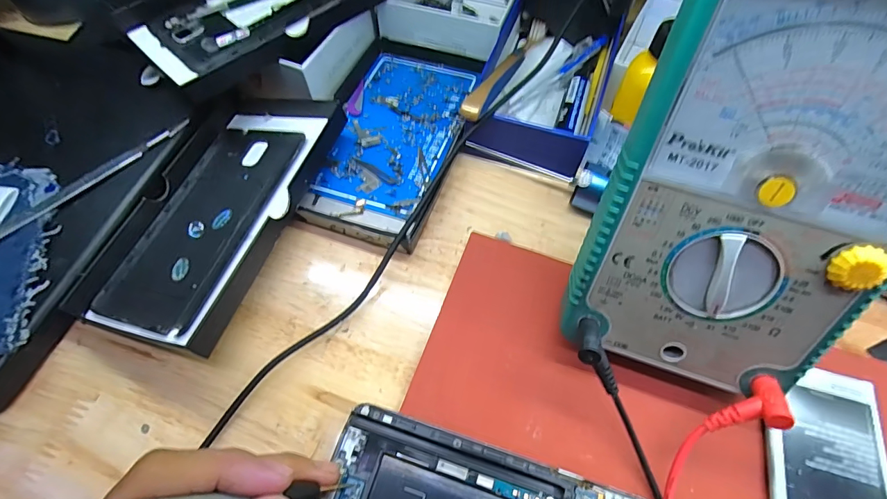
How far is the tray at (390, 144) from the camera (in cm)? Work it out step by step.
Opposite edges: (433, 53), (348, 236)
Physical span ≈ 14.4 cm
Apparent span = sqrt((433 - 348)^2 + (236 - 53)^2) = 202 px
Focal length ≈ 430 px
Distance from the camera = focal length * physical span / apparent span = 430 * 14.4 / 202 = 30.7 cm
